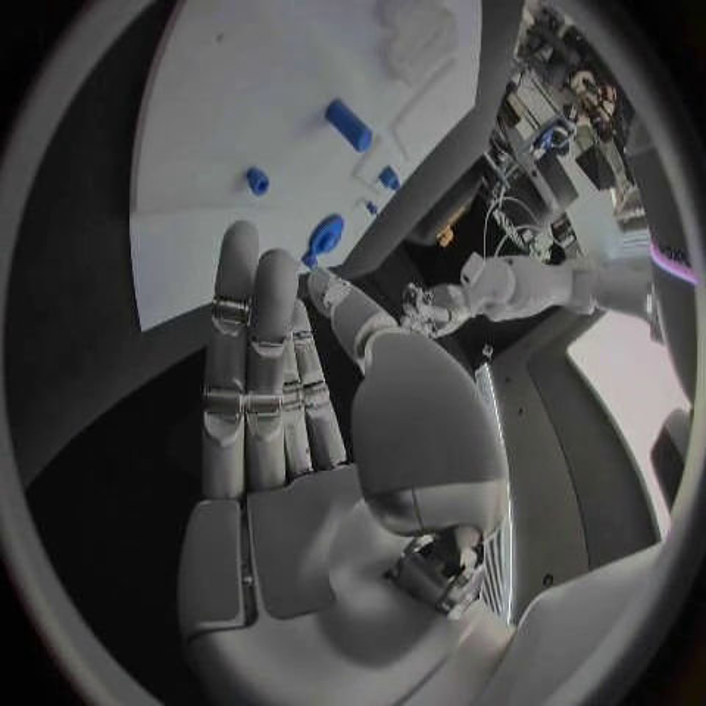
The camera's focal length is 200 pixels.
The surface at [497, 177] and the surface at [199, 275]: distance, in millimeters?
1433 mm

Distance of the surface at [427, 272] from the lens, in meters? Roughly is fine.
2.95 m

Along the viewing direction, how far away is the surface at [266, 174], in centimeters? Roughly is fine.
13 cm

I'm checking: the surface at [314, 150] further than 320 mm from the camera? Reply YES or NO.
NO

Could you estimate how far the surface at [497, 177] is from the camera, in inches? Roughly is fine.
31 in

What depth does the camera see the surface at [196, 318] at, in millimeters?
211 mm

